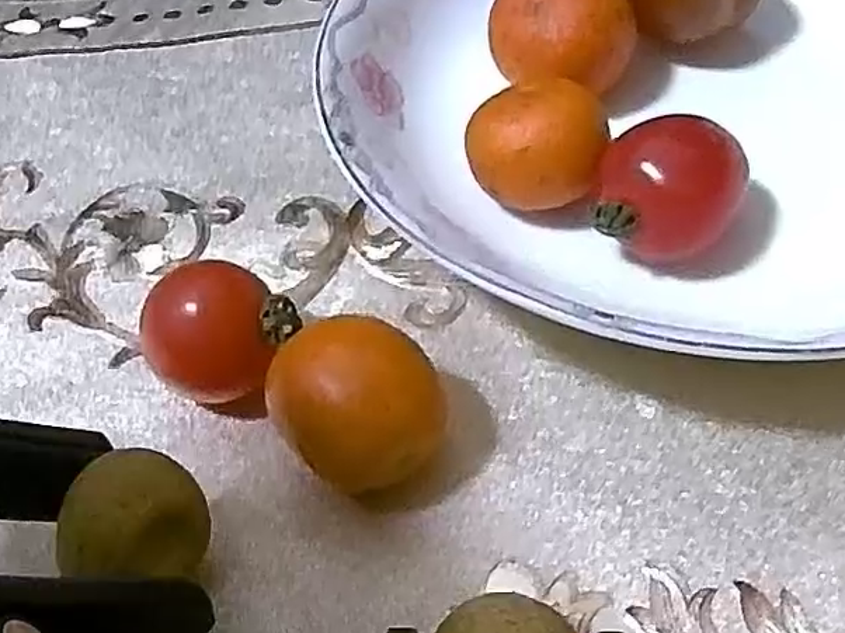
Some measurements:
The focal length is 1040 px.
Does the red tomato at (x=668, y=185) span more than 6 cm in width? No
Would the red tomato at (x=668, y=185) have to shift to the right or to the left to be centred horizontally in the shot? left
